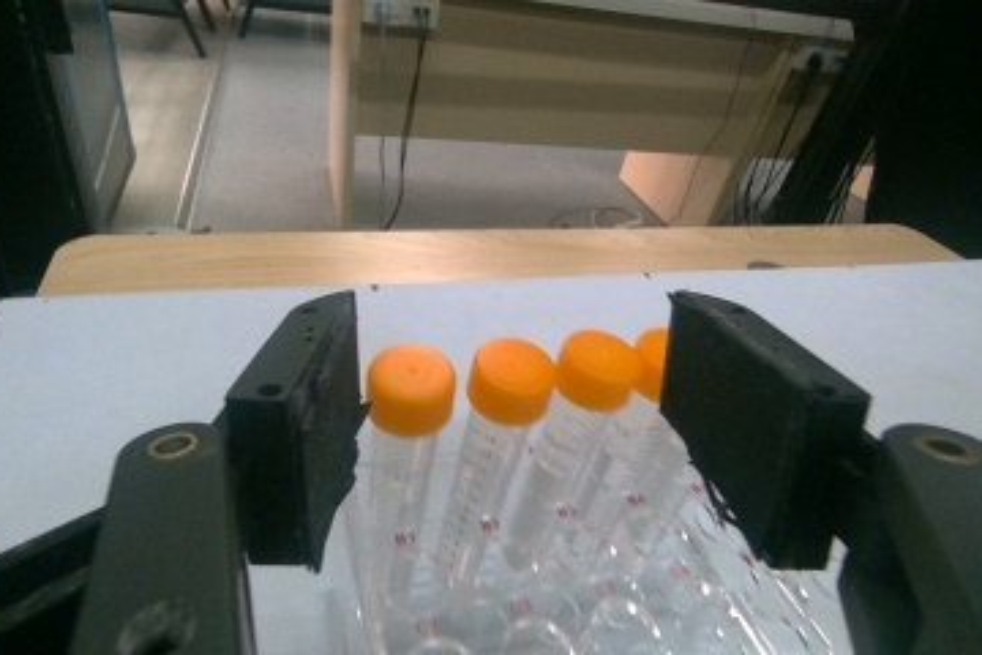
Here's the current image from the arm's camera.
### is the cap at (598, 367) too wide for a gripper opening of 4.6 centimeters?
no

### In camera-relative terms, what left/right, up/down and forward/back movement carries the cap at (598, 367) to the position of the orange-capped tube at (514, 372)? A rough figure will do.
left by 2 centimeters, then down by 0 centimeters, then back by 1 centimeter

